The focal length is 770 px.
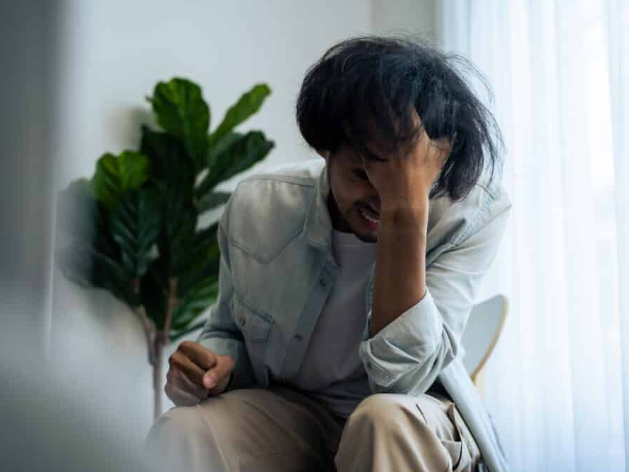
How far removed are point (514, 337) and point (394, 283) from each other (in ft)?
5.63

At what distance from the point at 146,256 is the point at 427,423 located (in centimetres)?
178

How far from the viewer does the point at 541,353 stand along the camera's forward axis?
239cm

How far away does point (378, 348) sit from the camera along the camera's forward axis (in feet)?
2.87

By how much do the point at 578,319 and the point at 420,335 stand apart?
60.5 inches

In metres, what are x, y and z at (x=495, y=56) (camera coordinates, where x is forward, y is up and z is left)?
(2.67, 0.62, -0.63)

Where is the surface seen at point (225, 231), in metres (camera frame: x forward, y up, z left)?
(1.15, 0.01, 0.13)

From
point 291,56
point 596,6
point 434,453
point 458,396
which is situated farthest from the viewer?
point 291,56

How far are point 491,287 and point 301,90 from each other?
1.71 meters

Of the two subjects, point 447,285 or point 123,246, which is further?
point 123,246

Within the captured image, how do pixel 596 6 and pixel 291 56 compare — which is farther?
pixel 291 56

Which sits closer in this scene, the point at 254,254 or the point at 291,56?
the point at 254,254

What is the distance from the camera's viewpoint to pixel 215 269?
8.48 ft

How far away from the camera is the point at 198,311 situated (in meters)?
2.62

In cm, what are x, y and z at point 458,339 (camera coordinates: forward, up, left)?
(101, -13, -19)

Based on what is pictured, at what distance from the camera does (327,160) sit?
101 centimetres

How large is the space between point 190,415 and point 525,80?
2.01 metres

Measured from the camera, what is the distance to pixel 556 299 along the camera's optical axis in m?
2.35

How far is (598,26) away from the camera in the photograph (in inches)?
91.0

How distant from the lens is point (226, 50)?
294cm

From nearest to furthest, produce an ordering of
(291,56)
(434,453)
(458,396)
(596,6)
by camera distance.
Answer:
1. (434,453)
2. (458,396)
3. (596,6)
4. (291,56)

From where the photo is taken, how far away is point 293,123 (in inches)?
120

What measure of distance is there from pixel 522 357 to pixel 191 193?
1210mm
